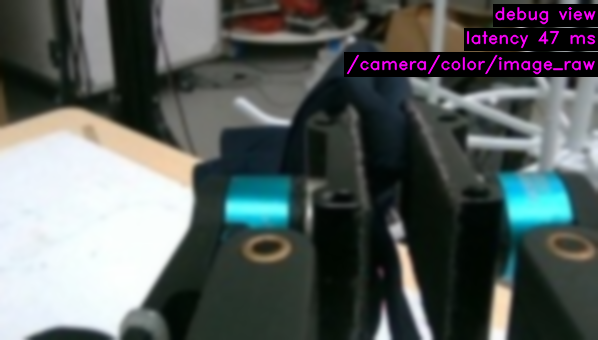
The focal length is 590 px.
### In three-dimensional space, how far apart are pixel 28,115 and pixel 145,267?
197.6 centimetres

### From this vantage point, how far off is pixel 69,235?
48.2 centimetres

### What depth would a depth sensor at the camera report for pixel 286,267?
6.5 centimetres

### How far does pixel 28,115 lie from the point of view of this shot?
219.5 centimetres

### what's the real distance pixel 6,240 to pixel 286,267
46.9 centimetres

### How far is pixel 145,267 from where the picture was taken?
44.7 centimetres

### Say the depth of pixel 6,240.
47.3 centimetres

